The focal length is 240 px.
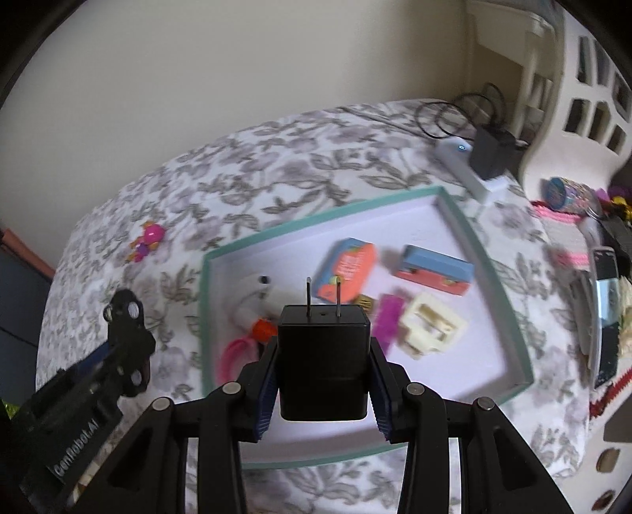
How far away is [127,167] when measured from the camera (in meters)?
0.475

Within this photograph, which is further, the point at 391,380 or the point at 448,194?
the point at 448,194

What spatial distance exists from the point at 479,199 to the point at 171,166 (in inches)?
24.68

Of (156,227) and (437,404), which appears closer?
(437,404)

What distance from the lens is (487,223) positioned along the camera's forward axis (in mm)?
243

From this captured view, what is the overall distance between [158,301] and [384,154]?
39.2cm

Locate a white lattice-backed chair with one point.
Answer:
[585, 99]

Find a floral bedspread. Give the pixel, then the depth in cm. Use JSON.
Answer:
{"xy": [277, 165], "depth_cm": 35.6}

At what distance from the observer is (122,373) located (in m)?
0.102

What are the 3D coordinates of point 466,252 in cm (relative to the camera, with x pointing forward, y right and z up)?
(23.0, 15.9, 2.9)

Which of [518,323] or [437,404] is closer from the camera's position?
[437,404]

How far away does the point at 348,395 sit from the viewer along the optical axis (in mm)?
98

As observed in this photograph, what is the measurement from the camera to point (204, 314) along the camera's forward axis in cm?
23.7

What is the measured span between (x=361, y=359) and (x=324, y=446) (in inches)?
5.71

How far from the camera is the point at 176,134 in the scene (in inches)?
17.12

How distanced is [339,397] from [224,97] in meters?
0.572

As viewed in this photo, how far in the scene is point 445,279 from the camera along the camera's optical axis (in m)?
0.197

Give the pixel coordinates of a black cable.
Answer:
(445, 115)

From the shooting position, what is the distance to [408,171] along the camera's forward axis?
0.300m

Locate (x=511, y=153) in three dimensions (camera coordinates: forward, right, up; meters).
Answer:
(0.194, 0.229, 0.150)
